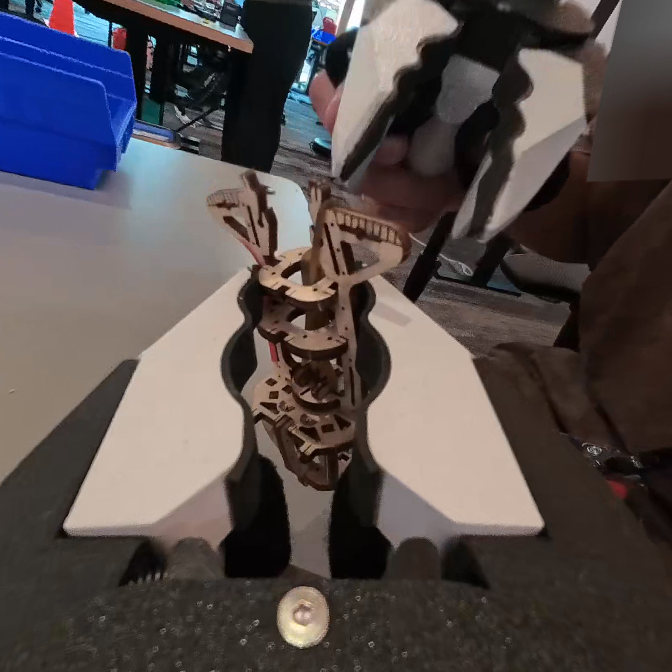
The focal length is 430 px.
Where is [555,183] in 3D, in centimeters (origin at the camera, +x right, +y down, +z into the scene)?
(8.0, -5.8, 16.4)

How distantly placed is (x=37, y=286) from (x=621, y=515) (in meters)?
0.324

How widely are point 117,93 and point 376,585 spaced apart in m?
0.638

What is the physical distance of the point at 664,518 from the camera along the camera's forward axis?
0.290 m

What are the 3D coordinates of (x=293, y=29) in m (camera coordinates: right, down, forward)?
(-0.171, -1.164, 1.566)

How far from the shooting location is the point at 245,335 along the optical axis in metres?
0.103

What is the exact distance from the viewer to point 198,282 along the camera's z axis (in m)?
0.348

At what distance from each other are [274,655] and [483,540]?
1.29 inches

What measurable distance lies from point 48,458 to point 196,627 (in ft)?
0.134

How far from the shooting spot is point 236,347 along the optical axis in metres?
0.098

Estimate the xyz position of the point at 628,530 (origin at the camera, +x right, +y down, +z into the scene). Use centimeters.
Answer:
(4.2, 2.8, 6.7)

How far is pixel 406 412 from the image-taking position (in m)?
0.084

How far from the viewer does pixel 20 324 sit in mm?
245

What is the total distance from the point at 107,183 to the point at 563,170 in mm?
432

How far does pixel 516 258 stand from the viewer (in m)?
0.528

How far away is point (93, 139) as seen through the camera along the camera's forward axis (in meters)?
0.374

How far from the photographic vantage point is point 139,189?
1.459ft
